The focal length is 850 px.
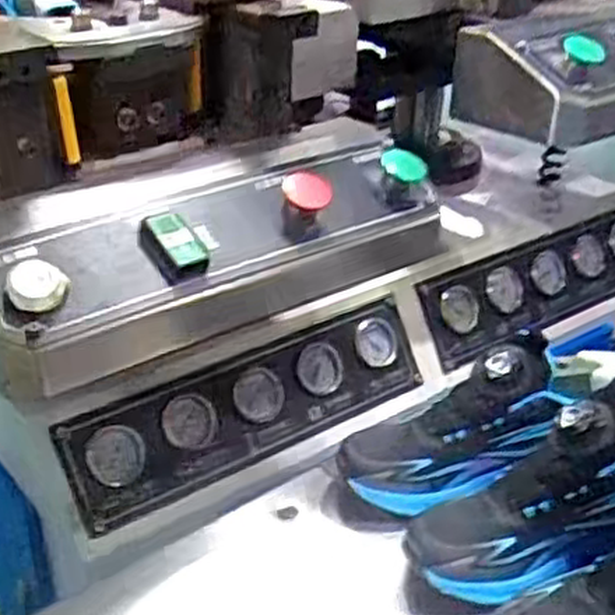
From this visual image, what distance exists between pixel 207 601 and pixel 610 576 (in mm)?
271

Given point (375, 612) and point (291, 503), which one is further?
point (291, 503)

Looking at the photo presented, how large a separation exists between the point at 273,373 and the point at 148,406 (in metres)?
0.139

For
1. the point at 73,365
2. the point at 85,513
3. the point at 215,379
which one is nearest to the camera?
the point at 73,365

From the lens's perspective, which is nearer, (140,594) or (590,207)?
(140,594)

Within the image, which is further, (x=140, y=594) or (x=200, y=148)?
(x=200, y=148)

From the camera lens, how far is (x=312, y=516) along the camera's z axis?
2.210ft

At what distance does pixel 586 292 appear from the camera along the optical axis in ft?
3.680

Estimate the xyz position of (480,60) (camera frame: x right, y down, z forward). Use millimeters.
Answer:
(170, -245, 896)

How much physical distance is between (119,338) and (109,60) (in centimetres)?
24.4

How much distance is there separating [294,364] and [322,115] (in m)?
0.281

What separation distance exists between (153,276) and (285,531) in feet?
0.739

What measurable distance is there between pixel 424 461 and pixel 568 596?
6.13 inches

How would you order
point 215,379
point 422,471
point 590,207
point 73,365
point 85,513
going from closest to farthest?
point 73,365
point 422,471
point 85,513
point 215,379
point 590,207

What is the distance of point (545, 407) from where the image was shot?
25.77 inches

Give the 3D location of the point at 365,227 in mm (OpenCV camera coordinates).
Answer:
(47, -65, 715)

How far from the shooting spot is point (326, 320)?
0.903 m

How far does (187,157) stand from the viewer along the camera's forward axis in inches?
30.24

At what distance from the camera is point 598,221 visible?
116.2cm

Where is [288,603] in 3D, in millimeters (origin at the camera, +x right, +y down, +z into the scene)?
(-14, 219, 617)

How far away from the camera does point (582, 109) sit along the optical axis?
2.792 feet

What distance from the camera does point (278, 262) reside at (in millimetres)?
661

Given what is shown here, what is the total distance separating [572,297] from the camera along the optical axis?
1.102m
